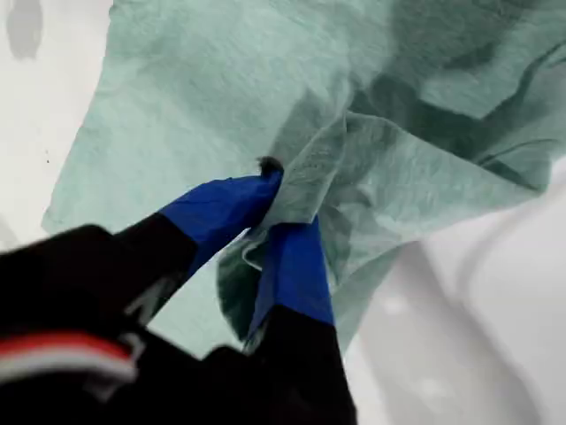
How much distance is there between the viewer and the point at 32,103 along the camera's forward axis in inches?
14.30

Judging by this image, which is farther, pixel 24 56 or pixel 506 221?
pixel 24 56

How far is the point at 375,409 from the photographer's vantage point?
0.803 ft

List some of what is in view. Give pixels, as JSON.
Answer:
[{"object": "tshirt", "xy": [203, 79]}]

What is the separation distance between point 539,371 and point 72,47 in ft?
1.117

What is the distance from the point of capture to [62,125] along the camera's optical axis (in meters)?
0.346

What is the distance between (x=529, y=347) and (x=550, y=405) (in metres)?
0.028

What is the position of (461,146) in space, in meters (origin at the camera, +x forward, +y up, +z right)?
(0.169, 0.026, 0.070)

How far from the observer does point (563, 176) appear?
170 mm

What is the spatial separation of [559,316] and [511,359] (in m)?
0.030

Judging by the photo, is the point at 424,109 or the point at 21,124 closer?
the point at 424,109

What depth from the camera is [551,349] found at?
7.35 inches

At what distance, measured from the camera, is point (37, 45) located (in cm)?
33.1

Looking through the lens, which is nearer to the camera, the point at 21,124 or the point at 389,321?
the point at 389,321

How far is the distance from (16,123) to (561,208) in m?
0.417

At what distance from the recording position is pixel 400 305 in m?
0.217

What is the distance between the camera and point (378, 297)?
8.67 inches

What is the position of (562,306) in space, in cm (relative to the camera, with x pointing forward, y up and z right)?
(18.0, -3.9, 11.6)
